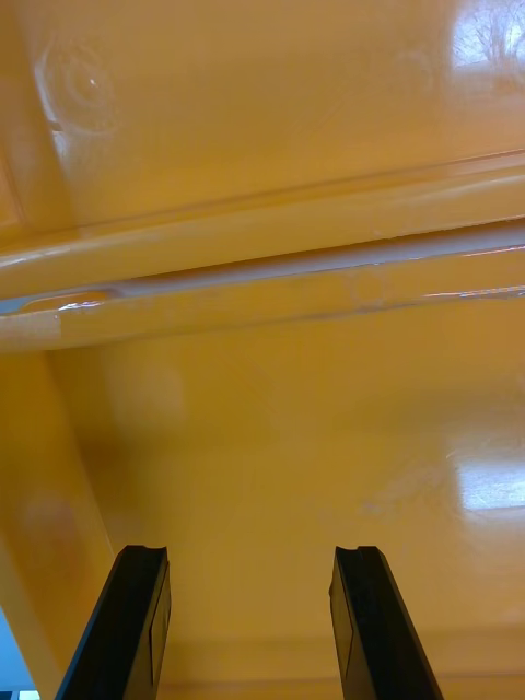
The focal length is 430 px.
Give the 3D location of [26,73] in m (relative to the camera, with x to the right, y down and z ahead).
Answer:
(-0.095, -0.116, 0.180)

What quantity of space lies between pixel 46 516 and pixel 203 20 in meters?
0.23

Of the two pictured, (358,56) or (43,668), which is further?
(43,668)

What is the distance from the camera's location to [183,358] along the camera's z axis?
21.8 centimetres

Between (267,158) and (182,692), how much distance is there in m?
0.34

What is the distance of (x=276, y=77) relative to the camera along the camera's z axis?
175mm

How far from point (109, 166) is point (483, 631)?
1.115 feet

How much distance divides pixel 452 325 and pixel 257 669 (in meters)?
0.26

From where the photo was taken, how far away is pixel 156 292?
0.14 metres

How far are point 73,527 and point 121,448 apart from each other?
4.8 cm

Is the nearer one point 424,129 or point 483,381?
point 424,129

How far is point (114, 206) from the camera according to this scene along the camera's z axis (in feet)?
0.64

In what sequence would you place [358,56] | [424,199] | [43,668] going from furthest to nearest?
[43,668], [358,56], [424,199]

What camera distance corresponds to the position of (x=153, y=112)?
0.18 metres

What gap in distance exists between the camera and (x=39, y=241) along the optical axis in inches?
7.35

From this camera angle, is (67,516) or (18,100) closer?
(18,100)

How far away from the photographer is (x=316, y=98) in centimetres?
17.7

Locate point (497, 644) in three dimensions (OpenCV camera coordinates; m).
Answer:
(0.154, 0.187, 0.270)

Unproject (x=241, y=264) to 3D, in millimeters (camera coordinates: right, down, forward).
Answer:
(-4, -27, 138)

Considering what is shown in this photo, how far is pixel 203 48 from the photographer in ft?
0.57

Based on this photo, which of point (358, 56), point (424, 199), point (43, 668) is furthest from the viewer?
point (43, 668)

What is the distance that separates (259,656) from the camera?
0.28m

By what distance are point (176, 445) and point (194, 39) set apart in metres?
0.19
